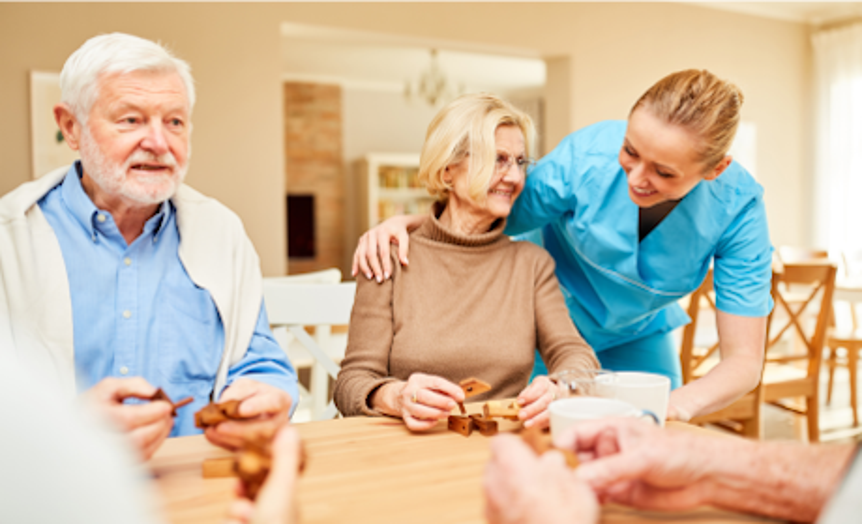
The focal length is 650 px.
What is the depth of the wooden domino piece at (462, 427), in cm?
94.9
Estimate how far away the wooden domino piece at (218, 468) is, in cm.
76.1
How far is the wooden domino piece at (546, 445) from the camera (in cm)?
62.3
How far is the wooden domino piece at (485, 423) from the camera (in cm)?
92.4
